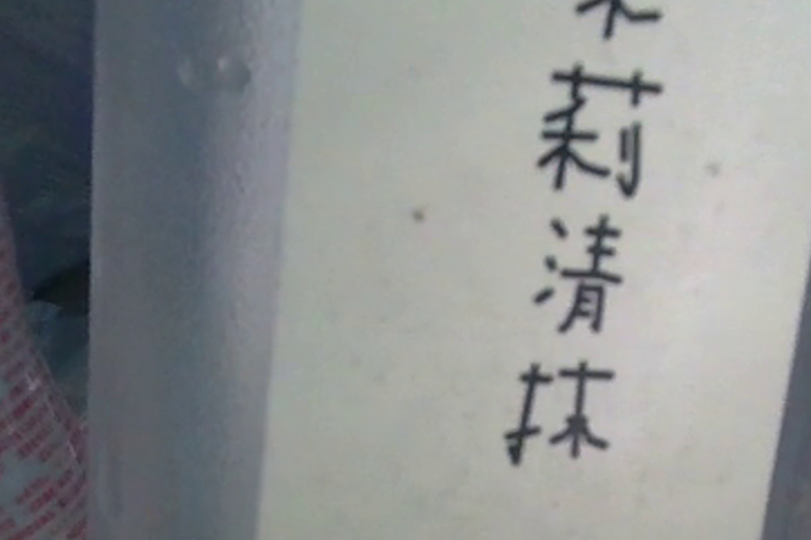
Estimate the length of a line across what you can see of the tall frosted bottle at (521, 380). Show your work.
Physical size ≈ 4.8 cm
Edge pixels: (92, 380), (809, 380)
Apparent size = 809 - 92 = 717 px
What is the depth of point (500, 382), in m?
0.053
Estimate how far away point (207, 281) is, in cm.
5.1
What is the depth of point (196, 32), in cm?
5.0
